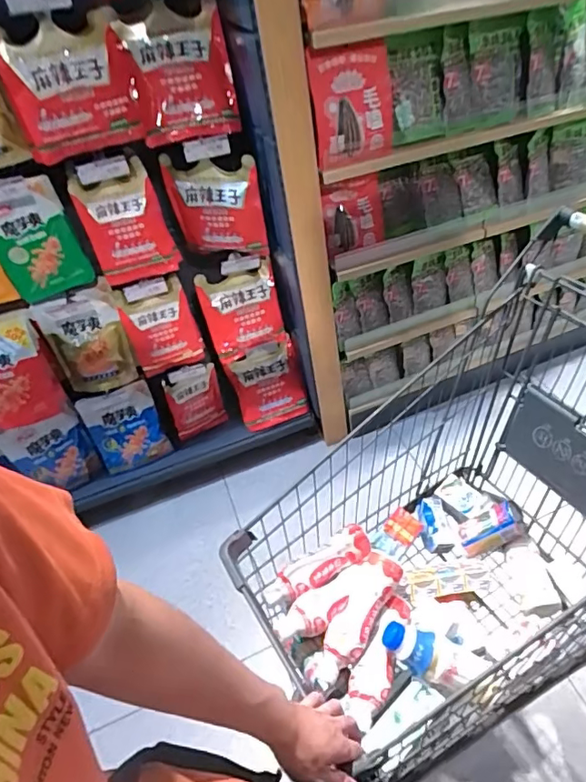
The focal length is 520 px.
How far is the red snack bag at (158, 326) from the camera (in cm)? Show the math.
Edge pixels: (142, 281), (177, 366)
Actual size ≈ 25.6 cm
Size in pixels = √((177 - 142)² + (366 - 281)²) = 92 px
Depth = focal length × actual size / size in pixels = 520 × 25.6 / 92 = 144.7 cm
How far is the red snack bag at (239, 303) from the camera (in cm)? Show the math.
Edge pixels: (198, 274), (221, 362)
Actual size ≈ 26.5 cm
Size in pixels = √((221 - 198)² + (362 - 274)²) = 91 px
Depth = focal length × actual size / size in pixels = 520 × 26.5 / 91 = 151.4 cm
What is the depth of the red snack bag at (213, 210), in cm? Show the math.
Edge pixels: (159, 154), (268, 252)
Actual size ≈ 37.7 cm
Size in pixels = √((268 - 159)² + (252 - 154)²) = 147 px
Depth = focal length × actual size / size in pixels = 520 × 37.7 / 147 = 133.4 cm
